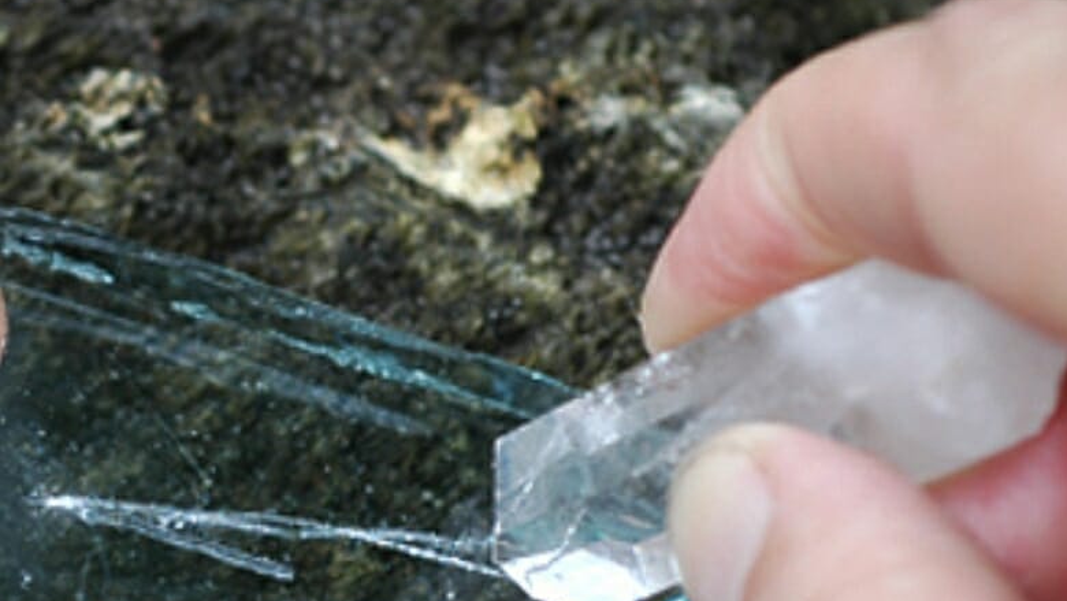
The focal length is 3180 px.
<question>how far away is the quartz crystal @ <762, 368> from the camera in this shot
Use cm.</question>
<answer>Roughly 21.0 cm.</answer>
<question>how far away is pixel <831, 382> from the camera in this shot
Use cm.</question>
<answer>Roughly 20.7 cm.</answer>
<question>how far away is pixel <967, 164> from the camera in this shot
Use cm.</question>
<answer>Roughly 19.0 cm.</answer>
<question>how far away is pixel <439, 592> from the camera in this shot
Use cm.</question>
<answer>Roughly 23.9 cm.</answer>
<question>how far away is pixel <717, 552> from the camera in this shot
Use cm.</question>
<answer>Roughly 19.7 cm.</answer>
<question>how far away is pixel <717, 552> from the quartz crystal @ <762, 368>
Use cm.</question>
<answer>Looks like 1.8 cm.</answer>
